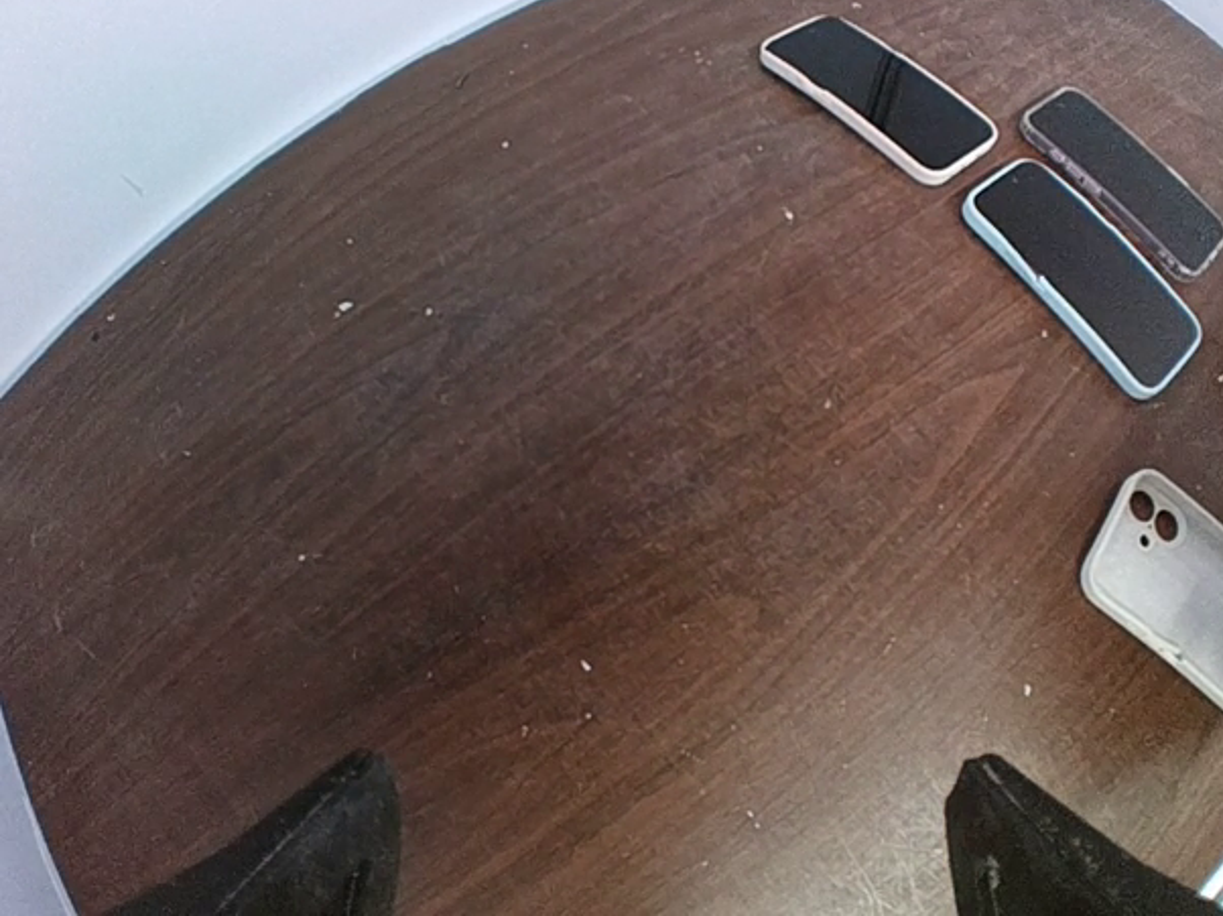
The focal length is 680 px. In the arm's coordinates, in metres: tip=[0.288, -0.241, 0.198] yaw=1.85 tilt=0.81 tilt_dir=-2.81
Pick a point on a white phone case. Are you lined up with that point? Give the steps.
White phone case: pixel (1189, 592)
Spot straight below the gripper: (700, 747)
Error right in the image ~ 0.245 m
Error up in the image ~ 0.050 m
Image right, in the arm's axes = (cos(yaw), sin(yaw)) = (cos(1.85), sin(1.85)) = (-0.276, 0.961)
Image up, in the arm's axes = (-sin(yaw), cos(yaw)) = (-0.961, -0.276)
Move = error right * image right + error up * image up = 0.245 * (-0.276, 0.961) + 0.050 * (-0.961, -0.276) = (-0.116, 0.222) m
Target = tip + move = (0.288, -0.241) + (-0.116, 0.222) = (0.172, -0.019) m
Distance to move = sqrt((-0.116)**2 + 0.222**2) = 0.250 m
Lined up (within 0.02 m)? 0.250 >= 0.02, so no
